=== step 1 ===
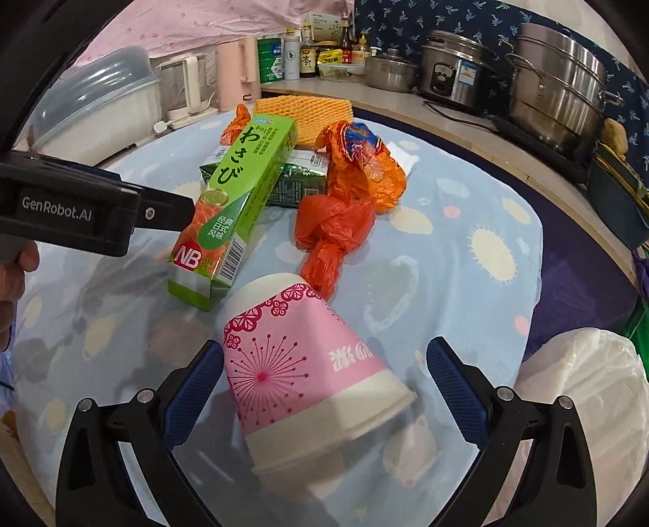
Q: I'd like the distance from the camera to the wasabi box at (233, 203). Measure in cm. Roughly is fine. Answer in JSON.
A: {"result_cm": 16}
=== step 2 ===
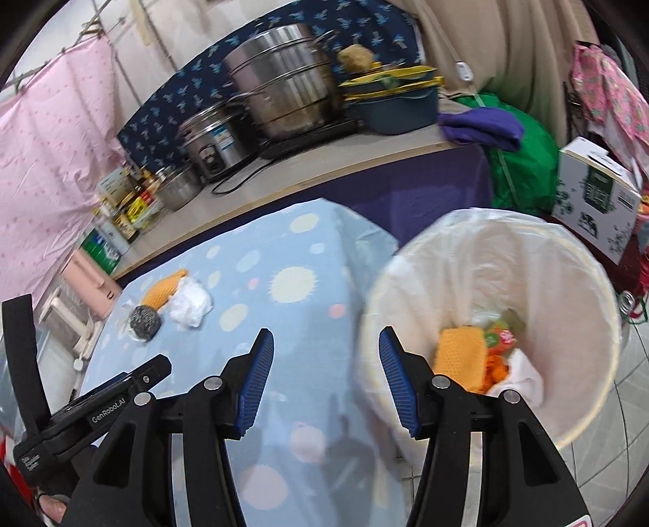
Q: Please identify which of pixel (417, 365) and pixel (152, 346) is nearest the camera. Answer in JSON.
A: {"result": "pixel (417, 365)"}
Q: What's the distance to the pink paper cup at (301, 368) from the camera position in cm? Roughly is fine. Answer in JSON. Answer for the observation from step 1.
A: {"result_cm": 9}
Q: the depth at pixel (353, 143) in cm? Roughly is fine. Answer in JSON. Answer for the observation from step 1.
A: {"result_cm": 19}
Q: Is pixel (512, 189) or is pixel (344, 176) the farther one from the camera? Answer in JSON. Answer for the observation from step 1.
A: {"result": "pixel (512, 189)"}
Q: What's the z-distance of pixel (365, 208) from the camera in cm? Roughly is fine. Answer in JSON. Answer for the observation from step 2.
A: {"result_cm": 60}
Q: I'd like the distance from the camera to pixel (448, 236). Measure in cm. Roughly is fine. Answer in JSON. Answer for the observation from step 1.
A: {"result_cm": 22}
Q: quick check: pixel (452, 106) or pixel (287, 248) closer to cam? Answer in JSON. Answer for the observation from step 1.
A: {"result": "pixel (287, 248)"}
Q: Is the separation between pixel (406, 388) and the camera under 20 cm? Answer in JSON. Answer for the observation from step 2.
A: {"result": true}
